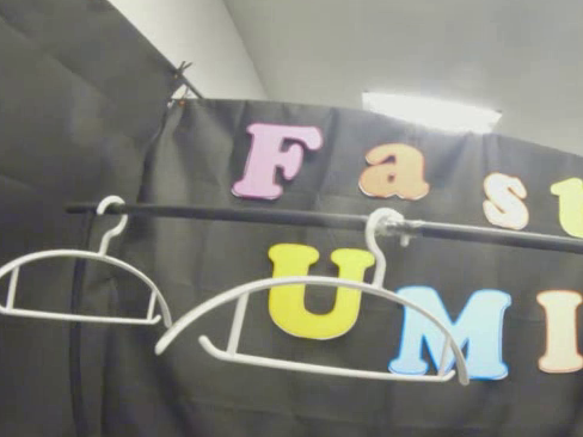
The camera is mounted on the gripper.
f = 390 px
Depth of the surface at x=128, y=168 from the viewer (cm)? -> 128.4 centimetres
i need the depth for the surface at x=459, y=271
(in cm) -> 115.1 centimetres
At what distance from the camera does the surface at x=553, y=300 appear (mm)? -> 1070 millimetres
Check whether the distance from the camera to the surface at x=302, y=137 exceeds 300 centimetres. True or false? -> false
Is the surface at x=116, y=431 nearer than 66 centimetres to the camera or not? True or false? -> false
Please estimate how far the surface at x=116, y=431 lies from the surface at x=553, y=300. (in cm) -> 162.8 centimetres
